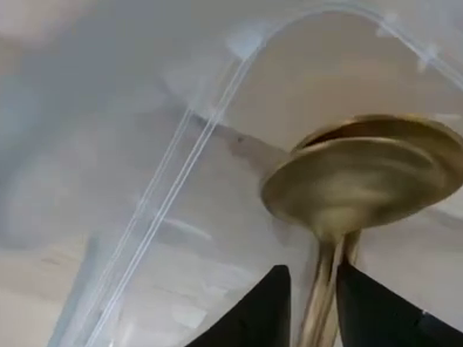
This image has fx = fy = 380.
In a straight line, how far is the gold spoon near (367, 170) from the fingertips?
1.4 in.
